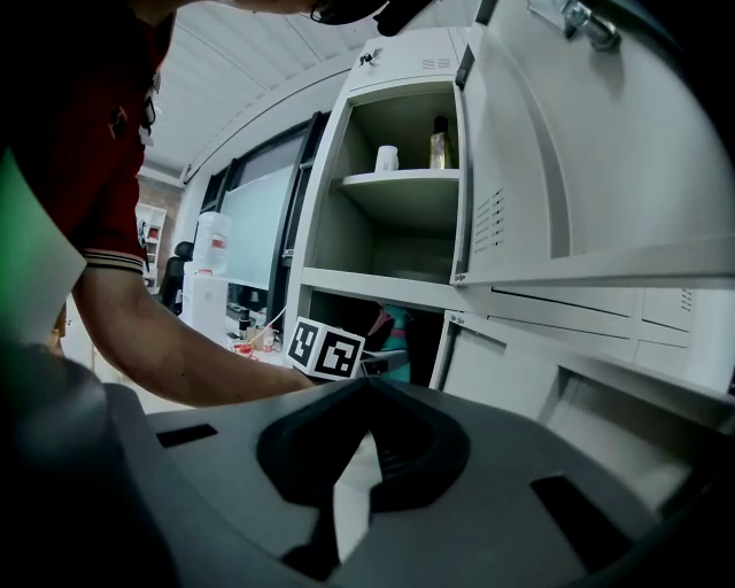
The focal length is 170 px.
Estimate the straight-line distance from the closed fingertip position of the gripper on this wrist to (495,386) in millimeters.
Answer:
115

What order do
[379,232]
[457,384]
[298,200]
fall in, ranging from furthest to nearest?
[298,200]
[379,232]
[457,384]

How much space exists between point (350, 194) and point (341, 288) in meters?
0.256

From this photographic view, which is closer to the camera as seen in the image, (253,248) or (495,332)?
(495,332)

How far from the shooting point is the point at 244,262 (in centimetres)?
163.5

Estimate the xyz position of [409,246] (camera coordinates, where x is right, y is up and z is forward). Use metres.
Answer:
(0.155, 0.174, 0.634)

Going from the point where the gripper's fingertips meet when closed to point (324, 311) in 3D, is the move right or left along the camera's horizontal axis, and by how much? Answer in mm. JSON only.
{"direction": "left", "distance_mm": 87}

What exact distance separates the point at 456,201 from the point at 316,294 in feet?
1.166

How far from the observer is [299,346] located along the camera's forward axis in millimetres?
215

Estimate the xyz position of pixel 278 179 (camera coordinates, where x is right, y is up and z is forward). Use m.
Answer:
(-0.917, 1.152, 1.472)

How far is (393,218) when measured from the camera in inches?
19.99

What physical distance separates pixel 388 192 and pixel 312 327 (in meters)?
0.319

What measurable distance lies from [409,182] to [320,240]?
207 mm

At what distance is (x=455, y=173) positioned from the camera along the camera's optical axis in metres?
0.251

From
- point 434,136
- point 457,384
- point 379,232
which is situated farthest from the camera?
point 379,232

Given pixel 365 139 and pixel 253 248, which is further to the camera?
pixel 253 248

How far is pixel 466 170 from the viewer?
0.640 feet

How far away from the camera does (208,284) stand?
101.3 cm

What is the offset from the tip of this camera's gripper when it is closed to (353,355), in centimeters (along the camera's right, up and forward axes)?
(-1.3, -3.0, 11.4)

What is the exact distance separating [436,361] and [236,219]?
2527 mm

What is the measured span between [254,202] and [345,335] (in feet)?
7.067

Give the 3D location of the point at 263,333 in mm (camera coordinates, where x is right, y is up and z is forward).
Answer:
(-728, -287, 1083)

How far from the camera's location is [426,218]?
46.0cm

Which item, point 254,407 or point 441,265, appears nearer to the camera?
point 254,407

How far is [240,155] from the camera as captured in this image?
1.854 m

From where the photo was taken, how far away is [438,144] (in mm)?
292

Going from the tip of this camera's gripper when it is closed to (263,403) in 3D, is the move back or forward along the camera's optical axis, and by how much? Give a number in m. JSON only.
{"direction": "back", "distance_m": 0.039}
